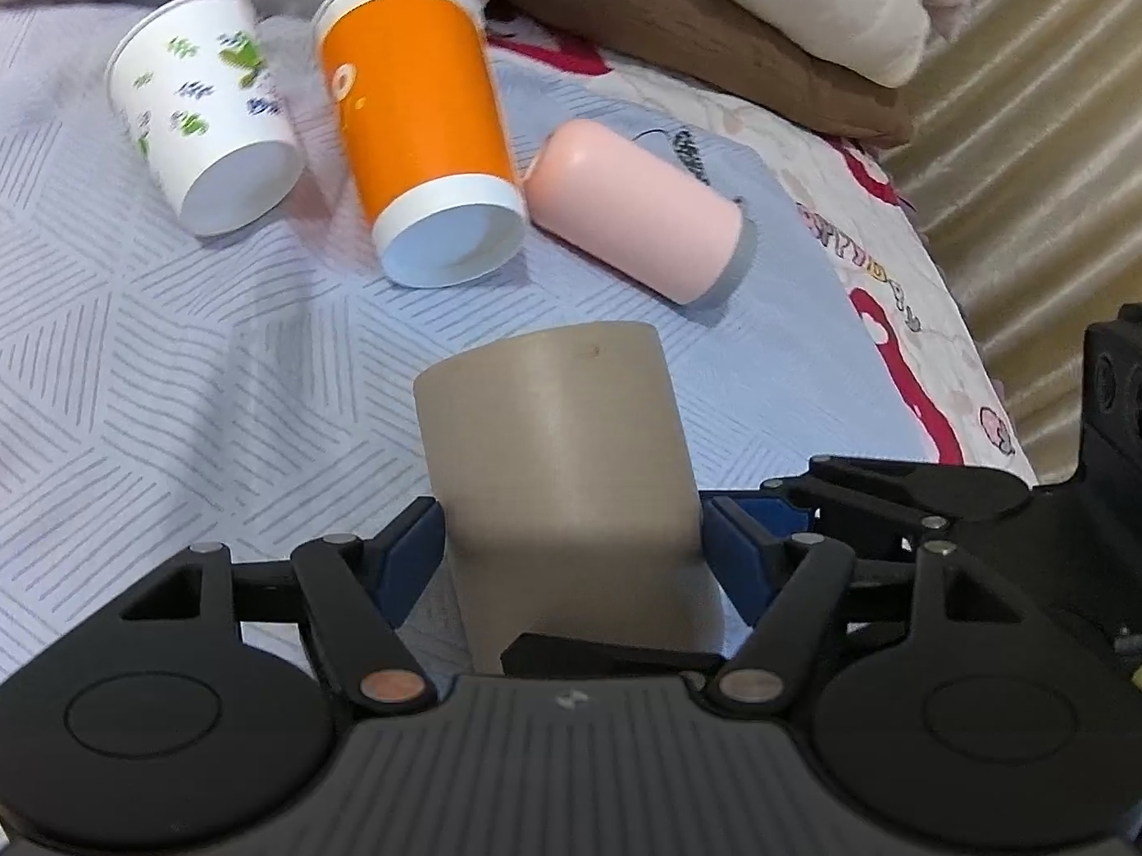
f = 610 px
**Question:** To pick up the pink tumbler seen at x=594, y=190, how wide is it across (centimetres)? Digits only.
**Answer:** 5.9

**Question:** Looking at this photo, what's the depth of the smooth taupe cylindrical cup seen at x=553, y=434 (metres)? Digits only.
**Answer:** 0.136

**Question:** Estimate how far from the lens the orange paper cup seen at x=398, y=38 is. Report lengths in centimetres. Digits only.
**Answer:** 22.5

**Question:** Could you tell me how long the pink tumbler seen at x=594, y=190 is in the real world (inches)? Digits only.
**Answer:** 4.6

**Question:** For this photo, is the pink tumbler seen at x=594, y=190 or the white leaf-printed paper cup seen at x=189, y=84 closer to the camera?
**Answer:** white leaf-printed paper cup

